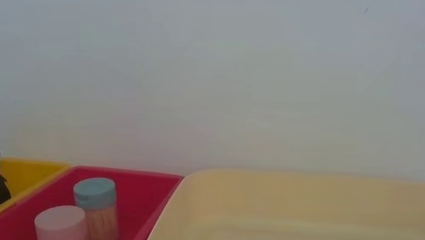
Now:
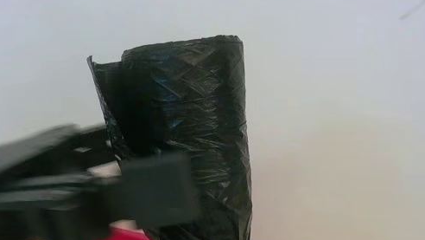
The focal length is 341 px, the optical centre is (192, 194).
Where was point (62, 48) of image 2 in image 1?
out of view
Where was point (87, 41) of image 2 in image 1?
out of view
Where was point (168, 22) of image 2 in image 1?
out of view
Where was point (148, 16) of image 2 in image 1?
out of view
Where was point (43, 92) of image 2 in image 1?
out of view
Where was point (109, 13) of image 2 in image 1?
out of view
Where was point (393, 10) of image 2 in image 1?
out of view
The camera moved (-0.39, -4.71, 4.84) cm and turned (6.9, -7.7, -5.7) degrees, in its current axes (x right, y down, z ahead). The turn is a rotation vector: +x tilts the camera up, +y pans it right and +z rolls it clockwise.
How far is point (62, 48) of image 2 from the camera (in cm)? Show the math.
Match in image 1: out of view, so can't triangulate
Estimated depth: about 48.3 cm
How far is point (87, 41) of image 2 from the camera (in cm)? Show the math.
Match in image 1: out of view, so can't triangulate
Estimated depth: about 46.3 cm
